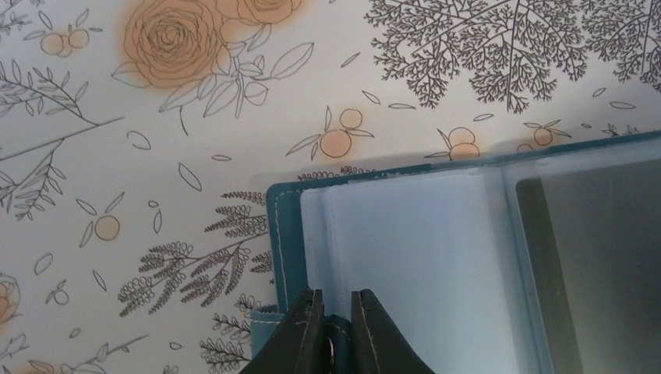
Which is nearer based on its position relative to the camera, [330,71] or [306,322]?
[306,322]

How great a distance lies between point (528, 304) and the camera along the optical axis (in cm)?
10.5

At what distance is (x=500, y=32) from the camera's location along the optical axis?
0.130 m

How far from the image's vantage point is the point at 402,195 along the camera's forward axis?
0.368 feet

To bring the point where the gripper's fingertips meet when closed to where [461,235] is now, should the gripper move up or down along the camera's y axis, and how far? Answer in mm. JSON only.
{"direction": "up", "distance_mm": 18}

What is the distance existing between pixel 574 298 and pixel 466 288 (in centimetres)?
3.3

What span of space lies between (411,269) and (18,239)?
141 millimetres

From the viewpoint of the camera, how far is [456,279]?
4.20 inches

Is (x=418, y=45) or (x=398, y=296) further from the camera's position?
(x=418, y=45)

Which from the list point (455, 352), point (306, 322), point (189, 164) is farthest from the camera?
point (189, 164)

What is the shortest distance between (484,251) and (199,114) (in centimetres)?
11.2

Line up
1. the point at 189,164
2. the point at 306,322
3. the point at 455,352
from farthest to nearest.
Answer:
the point at 189,164 → the point at 455,352 → the point at 306,322

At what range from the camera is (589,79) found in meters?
0.127

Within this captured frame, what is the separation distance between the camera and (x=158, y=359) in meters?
0.116

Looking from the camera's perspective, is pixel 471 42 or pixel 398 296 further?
pixel 471 42

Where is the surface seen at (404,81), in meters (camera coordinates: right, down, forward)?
(0.027, -0.040, 0.128)

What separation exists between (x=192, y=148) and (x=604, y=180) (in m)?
0.143

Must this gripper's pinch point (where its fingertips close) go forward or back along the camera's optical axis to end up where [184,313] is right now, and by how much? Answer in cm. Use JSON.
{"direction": "forward", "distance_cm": 2.2}

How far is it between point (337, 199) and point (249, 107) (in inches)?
1.94

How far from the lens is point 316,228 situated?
4.36 inches

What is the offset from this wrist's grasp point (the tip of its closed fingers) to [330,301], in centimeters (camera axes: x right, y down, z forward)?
(-0.2, 0.2, 1.0)

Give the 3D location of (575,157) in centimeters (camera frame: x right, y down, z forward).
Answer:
(8.2, -1.0, 11.3)

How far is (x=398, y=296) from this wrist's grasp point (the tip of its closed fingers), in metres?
0.023

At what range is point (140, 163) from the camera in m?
0.125

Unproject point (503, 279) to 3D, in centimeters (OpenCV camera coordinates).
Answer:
(5.5, 3.0, 10.6)

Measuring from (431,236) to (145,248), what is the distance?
0.100 meters

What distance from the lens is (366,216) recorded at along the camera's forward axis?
111mm
